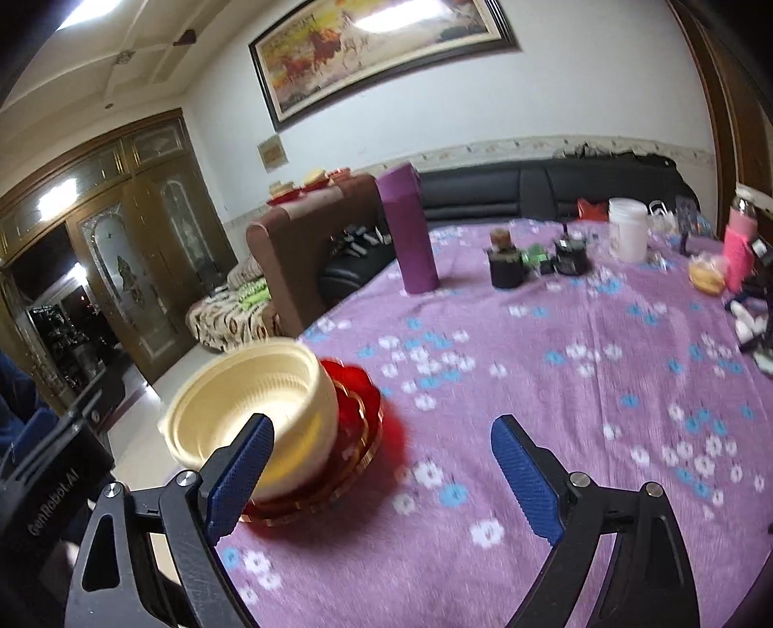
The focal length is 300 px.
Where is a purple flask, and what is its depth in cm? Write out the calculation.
Location: (411, 232)
Edge pixels: (390, 234), (427, 226)
Size in pixels = √((427 - 390)² + (234 - 226)²) = 38 px
True size ≈ 6.2 cm
Distance from the camera = focal length · true size / size in pixels = 300 · 6.2 / 38 = 48.9 cm
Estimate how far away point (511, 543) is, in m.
0.160
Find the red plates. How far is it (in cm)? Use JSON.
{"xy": [357, 415], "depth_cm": 27.7}
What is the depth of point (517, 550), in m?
0.153
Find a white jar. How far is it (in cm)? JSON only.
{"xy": [627, 232], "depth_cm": 37.1}
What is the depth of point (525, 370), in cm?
29.9
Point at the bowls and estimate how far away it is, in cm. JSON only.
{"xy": [255, 391], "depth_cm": 27.4}
